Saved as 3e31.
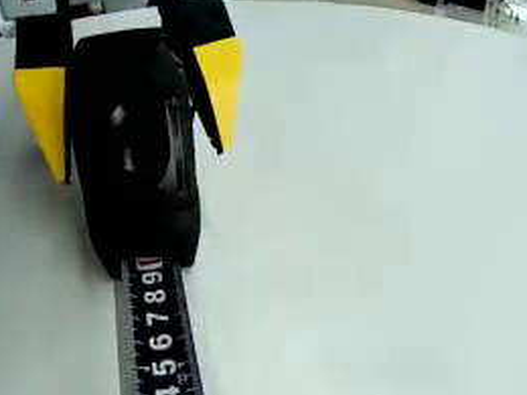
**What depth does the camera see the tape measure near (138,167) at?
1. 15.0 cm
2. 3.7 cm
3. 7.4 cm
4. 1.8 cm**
1

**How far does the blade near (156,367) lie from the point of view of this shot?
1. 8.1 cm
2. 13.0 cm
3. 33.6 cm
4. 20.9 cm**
2

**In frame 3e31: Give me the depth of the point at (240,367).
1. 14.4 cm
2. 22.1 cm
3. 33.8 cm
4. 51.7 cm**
1

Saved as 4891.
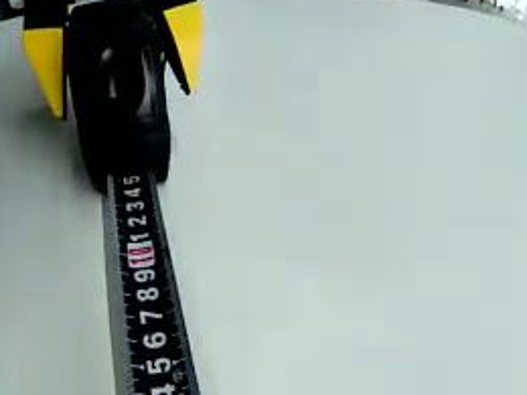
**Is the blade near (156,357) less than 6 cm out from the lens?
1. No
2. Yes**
1

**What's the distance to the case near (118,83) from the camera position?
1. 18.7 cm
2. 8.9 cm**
1

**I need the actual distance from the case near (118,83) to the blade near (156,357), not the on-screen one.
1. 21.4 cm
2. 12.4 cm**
2

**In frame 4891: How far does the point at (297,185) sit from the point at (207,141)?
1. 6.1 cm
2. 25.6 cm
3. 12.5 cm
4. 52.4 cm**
1

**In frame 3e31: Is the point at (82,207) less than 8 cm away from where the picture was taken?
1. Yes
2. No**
2

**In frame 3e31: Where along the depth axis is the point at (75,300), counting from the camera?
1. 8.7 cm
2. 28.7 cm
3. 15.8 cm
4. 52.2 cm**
3

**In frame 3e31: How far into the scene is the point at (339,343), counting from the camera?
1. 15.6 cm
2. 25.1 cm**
1

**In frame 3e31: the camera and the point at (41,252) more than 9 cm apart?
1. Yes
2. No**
1

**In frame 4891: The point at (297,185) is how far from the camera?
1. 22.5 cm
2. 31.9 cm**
1

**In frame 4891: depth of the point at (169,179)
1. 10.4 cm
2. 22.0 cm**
2

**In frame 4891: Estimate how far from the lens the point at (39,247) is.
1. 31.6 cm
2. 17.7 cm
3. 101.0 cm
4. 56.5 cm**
2

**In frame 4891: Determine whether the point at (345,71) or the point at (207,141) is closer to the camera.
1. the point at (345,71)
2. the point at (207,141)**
2

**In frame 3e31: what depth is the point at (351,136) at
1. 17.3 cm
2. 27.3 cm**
2

